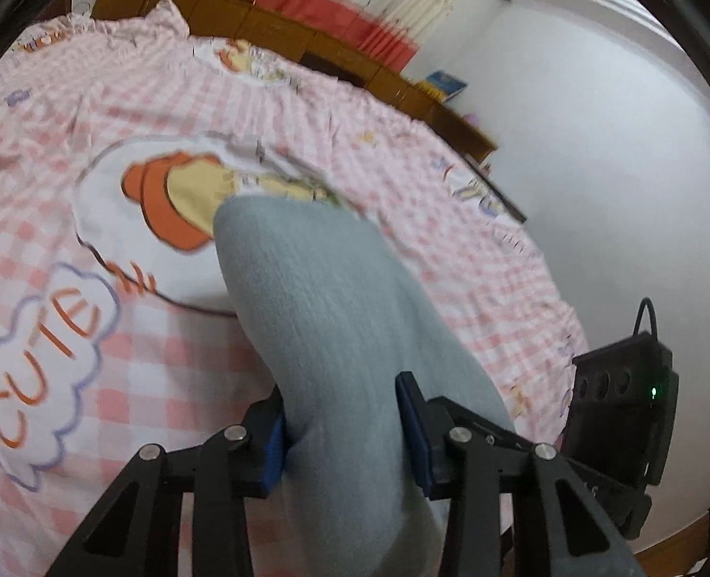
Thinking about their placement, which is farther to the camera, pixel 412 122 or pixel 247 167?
pixel 412 122

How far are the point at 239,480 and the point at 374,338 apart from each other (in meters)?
0.070

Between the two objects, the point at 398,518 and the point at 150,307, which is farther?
the point at 150,307

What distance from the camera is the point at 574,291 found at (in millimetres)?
1547

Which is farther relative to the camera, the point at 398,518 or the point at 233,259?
the point at 233,259

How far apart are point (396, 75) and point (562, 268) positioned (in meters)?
1.931

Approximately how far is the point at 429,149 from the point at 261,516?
2.849 feet

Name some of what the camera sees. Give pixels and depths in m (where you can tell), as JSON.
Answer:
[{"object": "wooden headboard", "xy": [308, 37]}, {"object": "orange hat", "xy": [165, 199], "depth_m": 0.197}, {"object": "grey pants", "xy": [337, 338], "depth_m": 0.102}, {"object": "white wall", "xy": [596, 166]}, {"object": "word CUTE", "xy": [45, 358]}, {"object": "pink checked bedsheet", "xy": [117, 372], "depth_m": 0.106}]

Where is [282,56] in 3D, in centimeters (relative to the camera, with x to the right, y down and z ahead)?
(-49.3, -167.6, 156.9)

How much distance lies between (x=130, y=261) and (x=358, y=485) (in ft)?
0.597

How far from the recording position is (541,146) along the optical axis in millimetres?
1697

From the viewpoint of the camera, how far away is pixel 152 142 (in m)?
0.246

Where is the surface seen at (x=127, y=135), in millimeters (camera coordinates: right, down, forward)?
(-260, -182, 229)

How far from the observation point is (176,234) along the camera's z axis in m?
0.186

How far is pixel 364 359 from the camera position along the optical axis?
0.102m

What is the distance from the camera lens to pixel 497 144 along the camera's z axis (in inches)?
77.19

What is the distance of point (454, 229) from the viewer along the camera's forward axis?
543 millimetres

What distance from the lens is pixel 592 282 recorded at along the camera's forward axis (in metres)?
1.462
